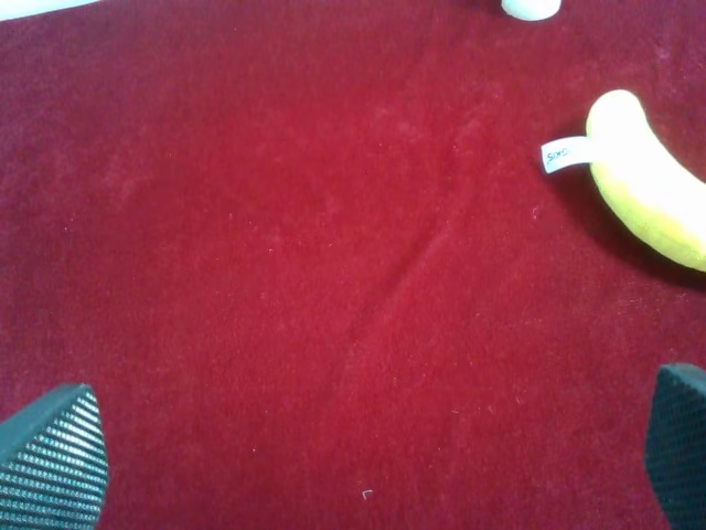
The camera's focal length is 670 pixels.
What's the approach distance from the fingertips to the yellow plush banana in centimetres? 31.1 centimetres
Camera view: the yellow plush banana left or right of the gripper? right
